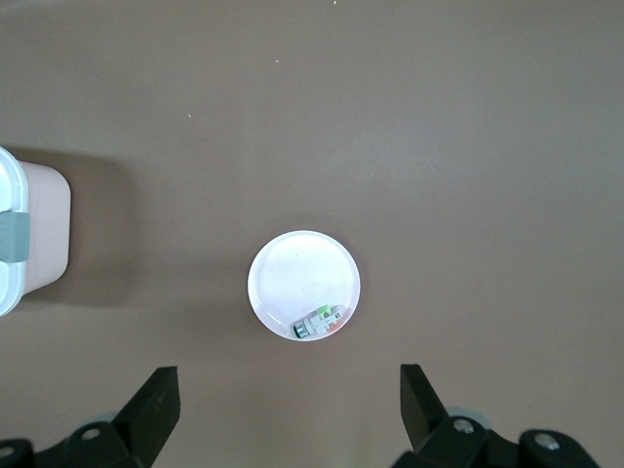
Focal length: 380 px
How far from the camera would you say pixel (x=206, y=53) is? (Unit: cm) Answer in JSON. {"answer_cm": 60.2}
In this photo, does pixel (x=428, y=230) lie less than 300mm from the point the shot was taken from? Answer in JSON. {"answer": false}
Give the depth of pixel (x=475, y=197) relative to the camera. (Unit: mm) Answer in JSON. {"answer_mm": 617}
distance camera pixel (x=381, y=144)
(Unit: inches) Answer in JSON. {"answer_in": 24.1}
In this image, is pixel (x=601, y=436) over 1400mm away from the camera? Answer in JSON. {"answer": false}
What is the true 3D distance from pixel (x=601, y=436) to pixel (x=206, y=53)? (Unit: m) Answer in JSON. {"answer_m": 0.930}
